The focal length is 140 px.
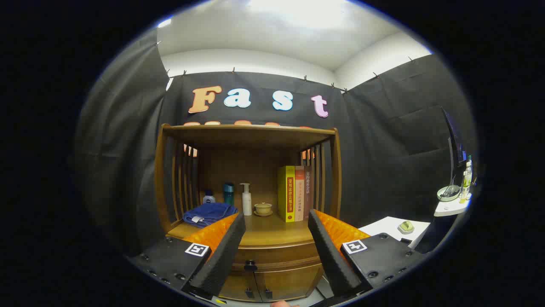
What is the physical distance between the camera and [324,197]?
503mm

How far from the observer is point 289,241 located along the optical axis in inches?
14.89

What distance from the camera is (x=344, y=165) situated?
142.4 cm

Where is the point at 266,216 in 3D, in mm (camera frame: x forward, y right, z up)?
(663, -52, -341)

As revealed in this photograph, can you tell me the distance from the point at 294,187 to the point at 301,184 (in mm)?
34

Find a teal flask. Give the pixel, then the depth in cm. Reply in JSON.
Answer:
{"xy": [229, 192], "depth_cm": 64.9}

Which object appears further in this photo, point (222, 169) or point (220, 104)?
point (220, 104)

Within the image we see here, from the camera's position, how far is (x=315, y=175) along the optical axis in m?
0.60

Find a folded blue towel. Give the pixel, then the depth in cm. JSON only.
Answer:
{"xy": [209, 214], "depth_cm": 45.2}

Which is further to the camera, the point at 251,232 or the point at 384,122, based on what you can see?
the point at 384,122

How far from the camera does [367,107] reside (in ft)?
4.59

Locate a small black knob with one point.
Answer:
(250,265)

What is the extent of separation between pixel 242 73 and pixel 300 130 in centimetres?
134.6

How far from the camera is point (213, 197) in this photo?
2.160 feet

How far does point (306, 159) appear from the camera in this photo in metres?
0.72

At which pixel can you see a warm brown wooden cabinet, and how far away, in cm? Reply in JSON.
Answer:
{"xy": [256, 238], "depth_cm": 39.4}

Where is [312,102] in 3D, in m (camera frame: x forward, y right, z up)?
(1.449, 0.411, 0.738)

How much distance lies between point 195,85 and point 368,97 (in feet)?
6.80

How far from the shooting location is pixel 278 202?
0.72 m

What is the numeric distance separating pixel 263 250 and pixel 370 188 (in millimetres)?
1457

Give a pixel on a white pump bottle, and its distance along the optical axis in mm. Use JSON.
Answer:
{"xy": [246, 199], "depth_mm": 674}

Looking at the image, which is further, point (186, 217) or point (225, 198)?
point (225, 198)
